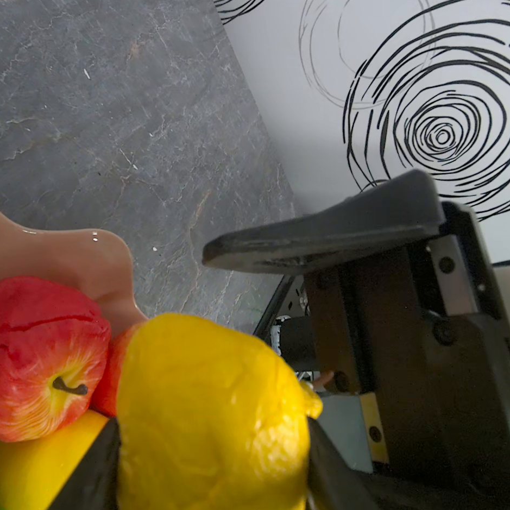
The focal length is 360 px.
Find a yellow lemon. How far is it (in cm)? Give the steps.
Pixel: (218, 406)
Edge pixels: (120, 430), (308, 430)
Size in the image = 308 − 120 = 188 px
Actual size ≈ 3.8 cm
Depth = focal length × actual size ÷ size in the image = 360 × 3.8 ÷ 188 = 7.3 cm
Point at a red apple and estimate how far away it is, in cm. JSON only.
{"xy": [37, 329], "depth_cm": 16.5}
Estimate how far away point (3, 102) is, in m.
0.266
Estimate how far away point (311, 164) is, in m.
0.681
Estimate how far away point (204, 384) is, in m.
0.071
